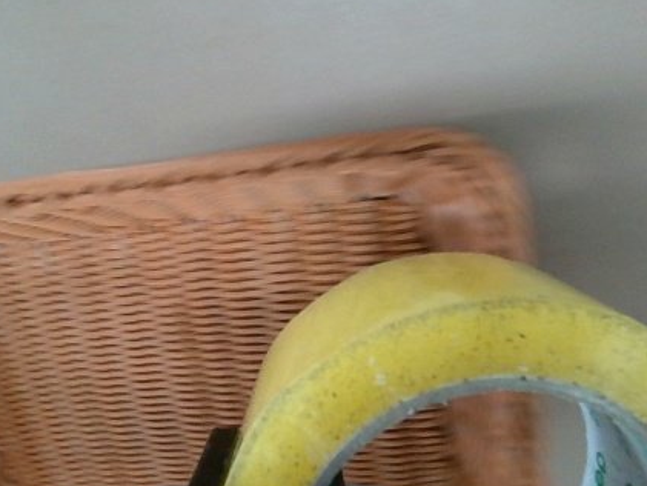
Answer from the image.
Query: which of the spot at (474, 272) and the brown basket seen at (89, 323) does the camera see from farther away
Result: The brown basket seen at (89, 323), it's more distant.
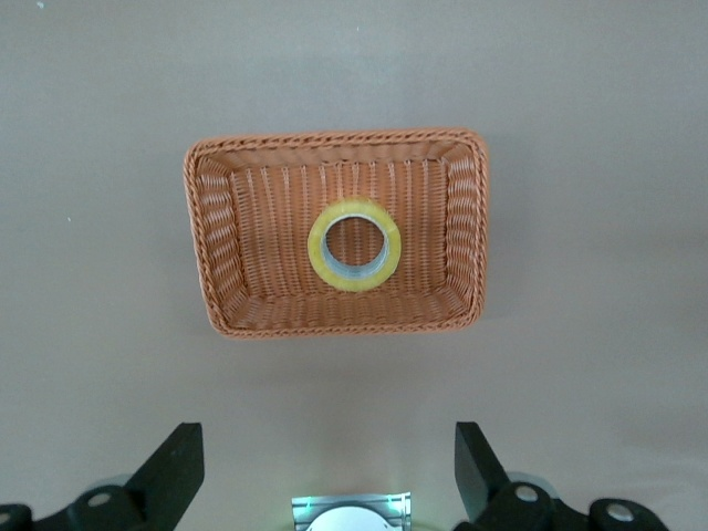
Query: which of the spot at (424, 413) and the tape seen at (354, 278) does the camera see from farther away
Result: The spot at (424, 413), it's more distant.
